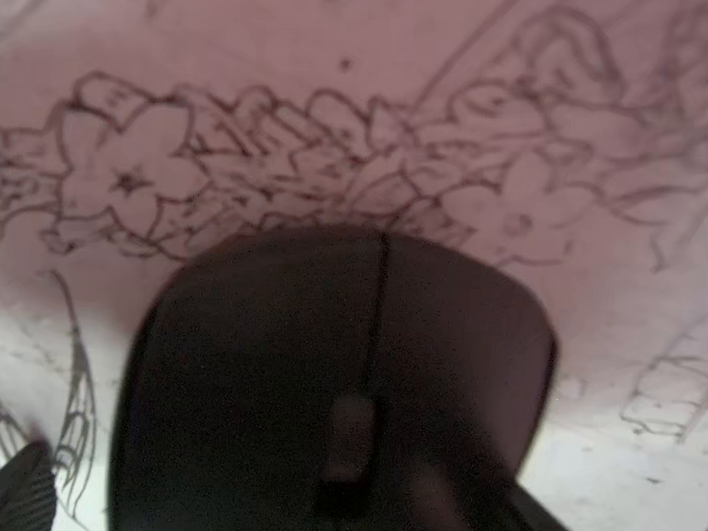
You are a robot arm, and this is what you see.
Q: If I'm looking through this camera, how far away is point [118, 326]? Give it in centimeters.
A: It's roughly 7.2 cm from the lens.
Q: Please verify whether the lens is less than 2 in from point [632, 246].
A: no
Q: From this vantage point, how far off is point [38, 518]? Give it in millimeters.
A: The camera is 83 mm from point [38, 518].
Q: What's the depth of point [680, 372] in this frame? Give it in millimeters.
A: About 113 mm.
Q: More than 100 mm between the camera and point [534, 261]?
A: no
